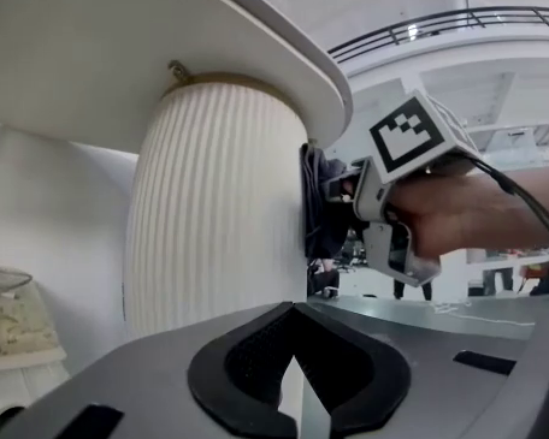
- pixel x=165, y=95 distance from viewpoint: 219mm
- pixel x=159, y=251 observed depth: 173mm
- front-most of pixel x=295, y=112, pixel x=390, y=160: Pixel x=390, y=160
